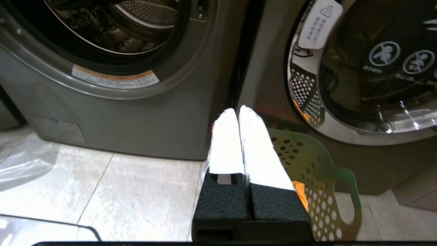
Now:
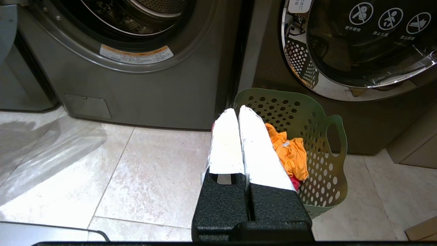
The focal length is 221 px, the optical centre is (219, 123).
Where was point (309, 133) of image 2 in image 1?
[312, 178]
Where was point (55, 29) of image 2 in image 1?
[16, 45]
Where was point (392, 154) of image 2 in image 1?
[398, 195]
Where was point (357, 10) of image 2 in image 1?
[380, 50]
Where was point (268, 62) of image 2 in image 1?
[270, 97]
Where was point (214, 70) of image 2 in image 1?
[206, 100]
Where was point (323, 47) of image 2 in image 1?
[335, 86]
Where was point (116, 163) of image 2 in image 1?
[88, 199]
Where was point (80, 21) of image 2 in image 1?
[47, 36]
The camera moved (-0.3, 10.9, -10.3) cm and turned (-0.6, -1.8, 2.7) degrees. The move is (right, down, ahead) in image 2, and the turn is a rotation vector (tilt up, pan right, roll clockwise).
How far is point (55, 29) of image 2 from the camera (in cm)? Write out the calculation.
In image 1: (16, 45)
Lens distortion: small
With the camera's turn undone = (16, 45) rotated by (0.6, 1.8, -2.7) degrees = (24, 54)
Parallax in x = 24 - 55 = -31 px
Pixels from centre = 24 - 219 = -195 px
Depth = (focal length * move right - pixels from centre * move ahead) / parallax = (221 * (-0.3) - (-195) * (-10.3)) / (-31) = (-66.3 - 2008.5) / (-31) = -2074.8 / (-31) = 66.9 cm
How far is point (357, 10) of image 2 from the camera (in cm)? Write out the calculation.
In image 1: (380, 50)
Lens distortion: small
With the camera's turn undone = (380, 50) rotated by (0.6, 1.8, -2.7) degrees = (388, 38)
Parallax in x = 388 - 357 = 31 px
Pixels from centre = 388 - 219 = 169 px
Depth = (focal length * move right - pixels from centre * move ahead) / parallax = (221 * (-0.3) - 169 * (-10.3)) / 31 = (-66.3 - (-1740.7)) / 31 = 1674.4 / 31 = 54.0 cm
